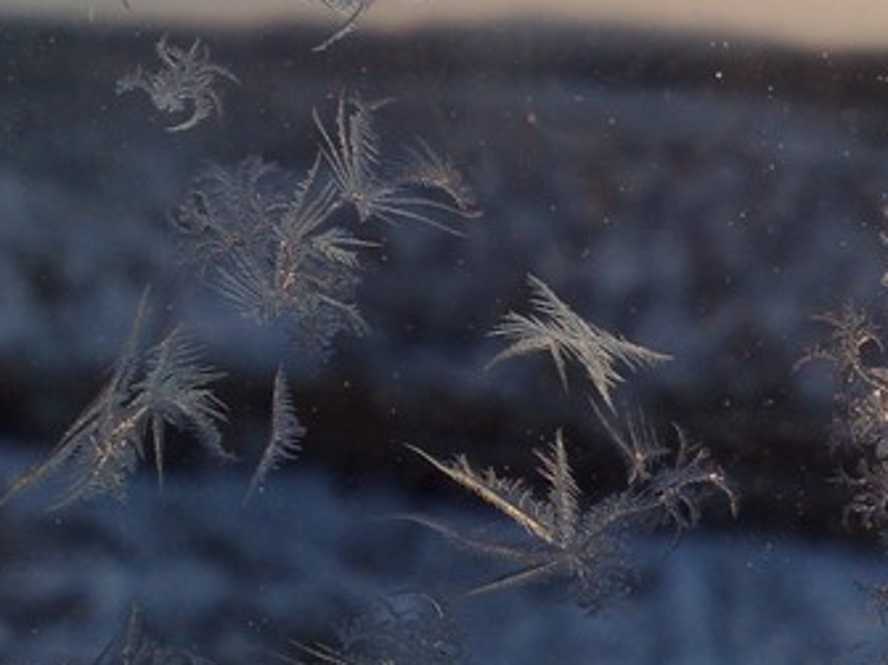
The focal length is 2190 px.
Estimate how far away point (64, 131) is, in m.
0.18
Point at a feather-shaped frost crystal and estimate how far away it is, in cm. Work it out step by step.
Pixel: (576, 523)
Endpoints: (412, 520), (732, 494)
Size in pixels = √((732 − 412)² + (520 − 494)²) = 321 px
Real size ≈ 2.6 cm
Depth = focal length × real size ÷ size in pixels = 2190 × 2.6 ÷ 321 = 17.7 cm
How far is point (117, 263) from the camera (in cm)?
17.7
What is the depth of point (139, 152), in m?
0.18
